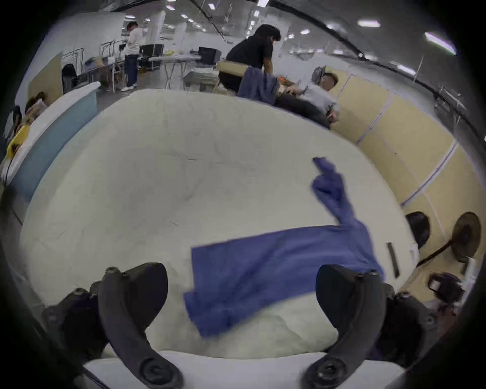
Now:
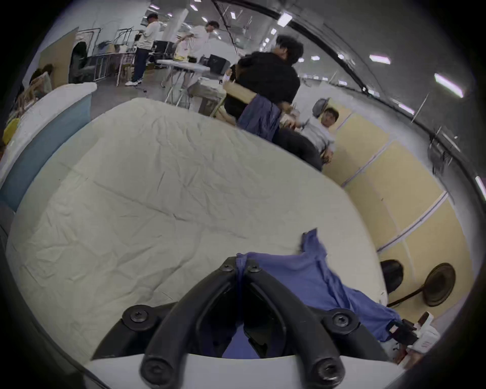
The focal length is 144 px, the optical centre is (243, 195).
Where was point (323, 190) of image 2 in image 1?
[335, 145]
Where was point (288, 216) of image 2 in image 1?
[302, 161]
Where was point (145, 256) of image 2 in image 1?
[157, 201]
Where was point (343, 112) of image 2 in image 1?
[342, 76]
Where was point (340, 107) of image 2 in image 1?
[338, 71]
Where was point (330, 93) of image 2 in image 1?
[326, 62]
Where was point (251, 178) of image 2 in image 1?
[258, 132]
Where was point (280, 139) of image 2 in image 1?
[281, 104]
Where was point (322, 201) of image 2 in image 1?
[335, 153]
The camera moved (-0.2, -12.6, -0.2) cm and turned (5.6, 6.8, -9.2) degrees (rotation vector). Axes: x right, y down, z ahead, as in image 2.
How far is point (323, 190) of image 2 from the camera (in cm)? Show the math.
Match in image 1: (335, 145)
Lens distortion: too large to triangulate
Estimated depth ~ 90.3 cm
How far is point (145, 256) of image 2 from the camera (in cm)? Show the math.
Match in image 1: (157, 201)
Lens distortion: too large to triangulate
Estimated depth ~ 24.7 cm
